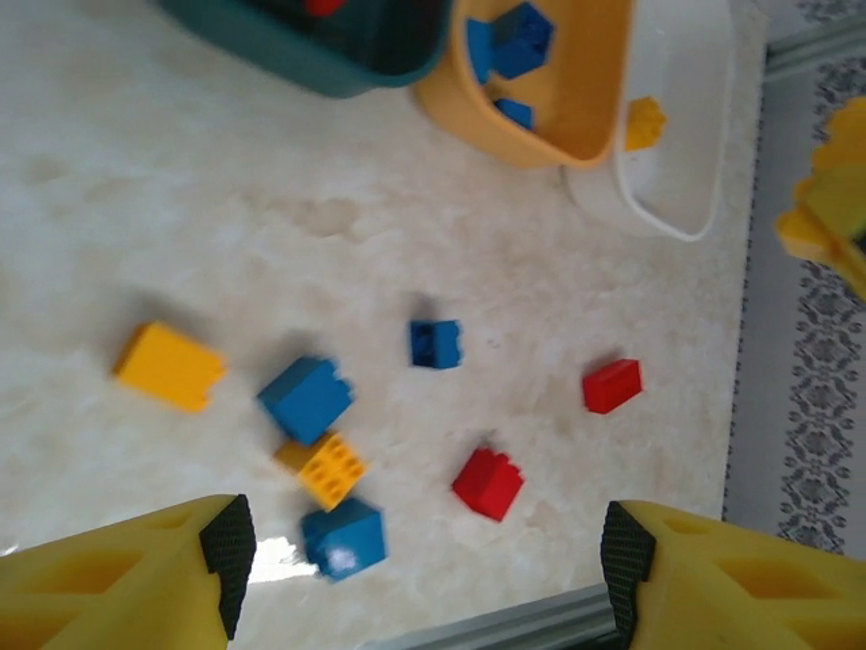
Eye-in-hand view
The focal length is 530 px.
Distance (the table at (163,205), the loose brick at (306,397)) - 0.125 m
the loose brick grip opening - 0.043 m
